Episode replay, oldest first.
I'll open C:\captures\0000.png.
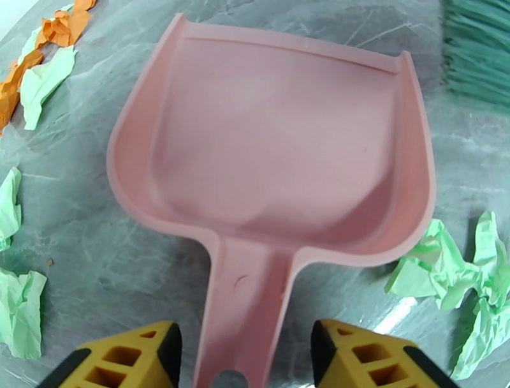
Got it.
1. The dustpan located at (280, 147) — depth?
around 12.4 cm
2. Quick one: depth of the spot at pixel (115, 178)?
around 9.2 cm
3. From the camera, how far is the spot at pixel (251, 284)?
around 8.3 cm
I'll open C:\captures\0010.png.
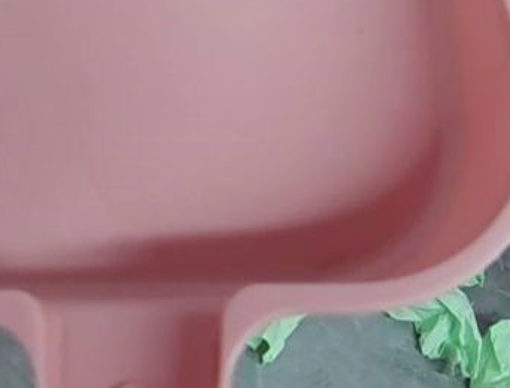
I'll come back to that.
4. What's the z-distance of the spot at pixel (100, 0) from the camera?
around 12.0 cm
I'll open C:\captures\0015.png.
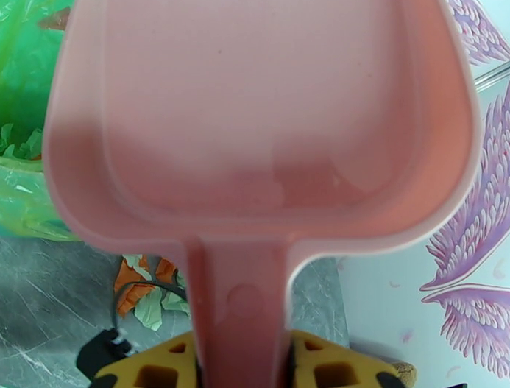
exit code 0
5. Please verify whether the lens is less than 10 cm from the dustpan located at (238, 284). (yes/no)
yes
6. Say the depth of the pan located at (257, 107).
around 9.9 cm
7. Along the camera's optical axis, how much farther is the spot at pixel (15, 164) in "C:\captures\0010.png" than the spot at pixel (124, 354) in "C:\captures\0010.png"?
around 4.2 cm
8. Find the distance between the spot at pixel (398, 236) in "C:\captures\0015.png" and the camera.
around 6.3 cm
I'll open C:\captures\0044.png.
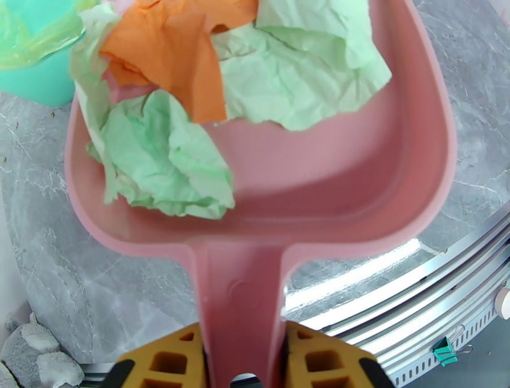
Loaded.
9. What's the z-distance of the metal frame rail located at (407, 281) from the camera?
around 25.7 cm
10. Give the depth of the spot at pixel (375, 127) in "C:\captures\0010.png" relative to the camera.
around 12.1 cm
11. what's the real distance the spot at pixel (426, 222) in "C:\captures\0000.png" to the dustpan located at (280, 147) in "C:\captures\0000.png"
around 7.4 cm
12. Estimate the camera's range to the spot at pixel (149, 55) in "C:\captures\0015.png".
around 10.3 cm
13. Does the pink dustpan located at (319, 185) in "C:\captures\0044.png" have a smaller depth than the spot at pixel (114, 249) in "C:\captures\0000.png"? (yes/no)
yes
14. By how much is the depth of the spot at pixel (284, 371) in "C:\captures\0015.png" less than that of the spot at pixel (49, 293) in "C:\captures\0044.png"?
22.0 cm
